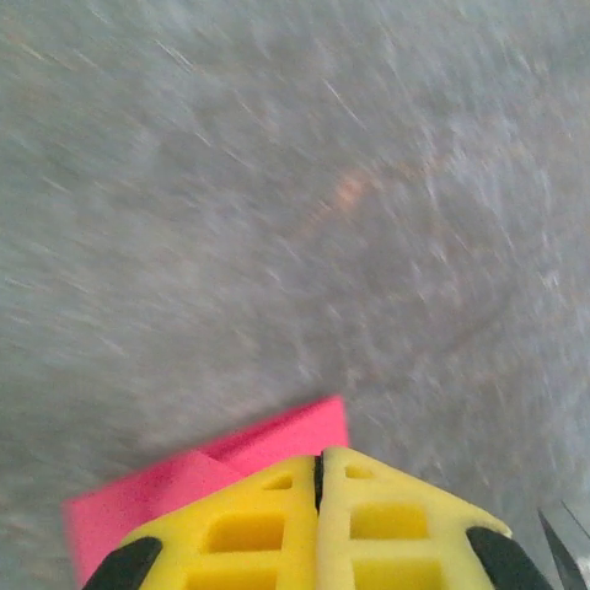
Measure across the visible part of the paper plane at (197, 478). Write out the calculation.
Physical span ~ 9.3 cm
Edge pixels: (71, 545), (342, 403)
Span in pixels = sqrt((342 - 71)**2 + (545 - 403)**2) = 306 px
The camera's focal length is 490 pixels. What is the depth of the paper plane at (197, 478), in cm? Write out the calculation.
Distance = focal length * physical span / span in pixels = 490 * 9.3 / 306 = 14.9 cm
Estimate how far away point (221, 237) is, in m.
0.152
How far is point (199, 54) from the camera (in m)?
0.151
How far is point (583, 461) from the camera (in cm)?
35.0
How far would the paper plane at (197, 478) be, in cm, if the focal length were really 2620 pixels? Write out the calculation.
Distance = focal length * physical span / span in pixels = 2620 * 9.3 / 306 = 79.6 cm
